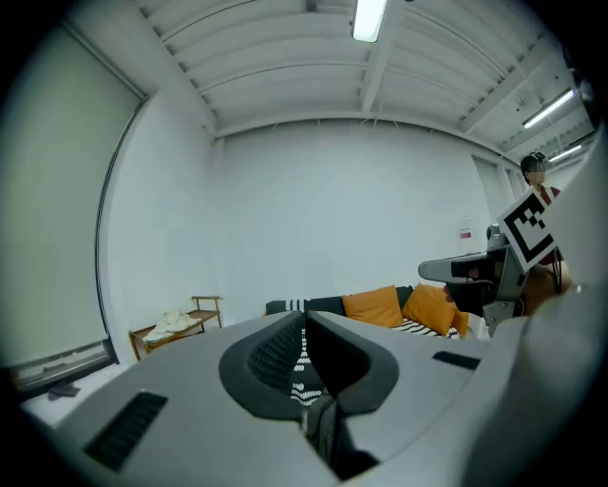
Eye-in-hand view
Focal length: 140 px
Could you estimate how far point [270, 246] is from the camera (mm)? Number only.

1867

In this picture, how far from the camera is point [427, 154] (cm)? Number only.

195.8

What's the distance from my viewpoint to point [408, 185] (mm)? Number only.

1889

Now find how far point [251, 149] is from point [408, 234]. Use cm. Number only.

278.1

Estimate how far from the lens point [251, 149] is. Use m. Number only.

2.087

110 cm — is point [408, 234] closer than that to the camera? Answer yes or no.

No

